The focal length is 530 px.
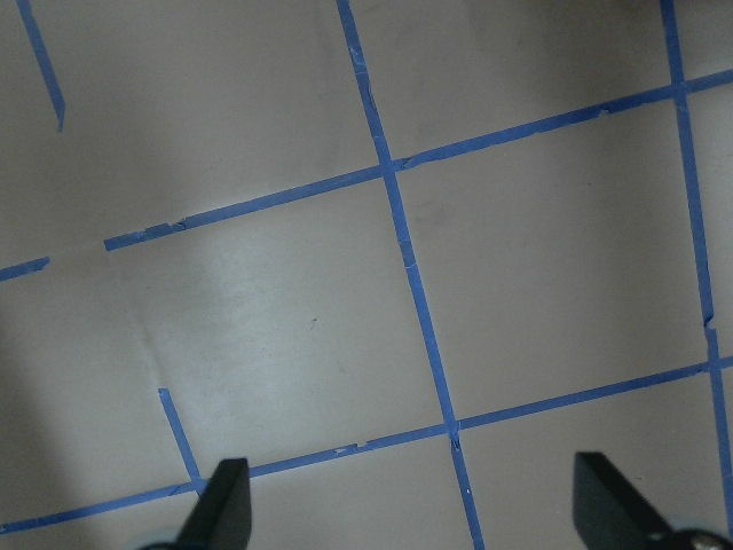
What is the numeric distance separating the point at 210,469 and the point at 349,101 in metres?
0.355

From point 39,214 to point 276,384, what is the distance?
248 millimetres

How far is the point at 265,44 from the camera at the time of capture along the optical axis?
16.31 inches

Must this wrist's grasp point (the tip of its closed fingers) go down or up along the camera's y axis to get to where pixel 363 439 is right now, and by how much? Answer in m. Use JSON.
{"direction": "down", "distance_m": 0.093}

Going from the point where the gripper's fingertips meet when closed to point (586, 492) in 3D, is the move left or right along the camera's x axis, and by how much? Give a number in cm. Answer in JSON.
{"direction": "right", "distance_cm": 4.4}

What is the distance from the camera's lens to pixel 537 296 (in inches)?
17.91

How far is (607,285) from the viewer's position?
1.482 ft

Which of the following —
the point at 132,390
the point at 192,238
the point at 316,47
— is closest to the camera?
the point at 316,47

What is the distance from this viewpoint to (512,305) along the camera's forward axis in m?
0.457

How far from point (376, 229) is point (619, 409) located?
271mm

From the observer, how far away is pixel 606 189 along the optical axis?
434mm

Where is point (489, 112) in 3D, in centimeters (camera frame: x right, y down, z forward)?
(9.6, -12.8, 42.2)

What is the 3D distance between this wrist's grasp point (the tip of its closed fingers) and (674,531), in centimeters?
7.2

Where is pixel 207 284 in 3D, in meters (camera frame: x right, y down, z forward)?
(-0.139, 0.008, 0.459)

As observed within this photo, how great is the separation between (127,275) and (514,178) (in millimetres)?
337

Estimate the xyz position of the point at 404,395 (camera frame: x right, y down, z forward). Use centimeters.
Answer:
(3.2, 10.8, 47.8)

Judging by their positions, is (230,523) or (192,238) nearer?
(230,523)

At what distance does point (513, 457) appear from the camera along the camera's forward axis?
0.490m

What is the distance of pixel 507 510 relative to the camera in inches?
19.78

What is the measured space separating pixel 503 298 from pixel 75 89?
390 mm

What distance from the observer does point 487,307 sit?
458 mm

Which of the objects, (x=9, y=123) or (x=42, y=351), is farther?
(x=42, y=351)

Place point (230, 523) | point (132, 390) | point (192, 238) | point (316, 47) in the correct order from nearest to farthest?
point (230, 523)
point (316, 47)
point (192, 238)
point (132, 390)

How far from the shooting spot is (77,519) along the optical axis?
51.6cm

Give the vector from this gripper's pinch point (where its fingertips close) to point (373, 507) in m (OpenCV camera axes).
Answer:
(-0.007, 0.162, 0.345)

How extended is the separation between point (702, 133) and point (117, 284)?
0.500m

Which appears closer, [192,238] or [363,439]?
[192,238]
